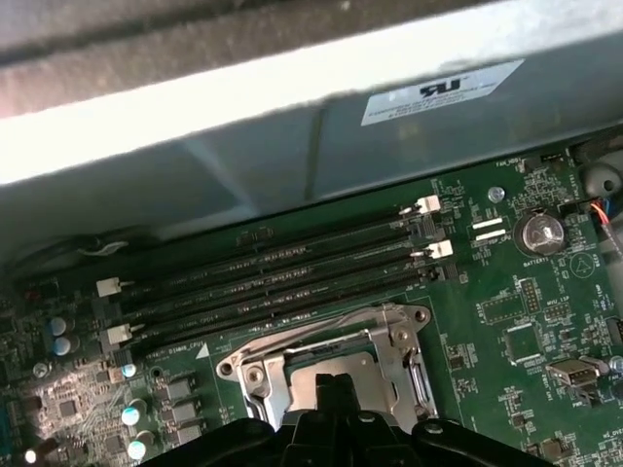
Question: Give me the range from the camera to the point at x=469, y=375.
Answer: 0.182 m

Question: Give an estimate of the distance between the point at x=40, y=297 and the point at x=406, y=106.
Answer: 0.183 m

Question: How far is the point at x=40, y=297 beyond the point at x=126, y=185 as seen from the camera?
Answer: 0.079 m

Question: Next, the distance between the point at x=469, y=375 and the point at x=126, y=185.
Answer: 0.168 m

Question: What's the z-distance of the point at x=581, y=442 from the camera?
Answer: 0.182 m

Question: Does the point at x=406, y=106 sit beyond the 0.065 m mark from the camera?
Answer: Yes

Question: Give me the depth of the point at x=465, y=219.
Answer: 0.187 m

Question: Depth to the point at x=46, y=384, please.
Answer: 0.175 m

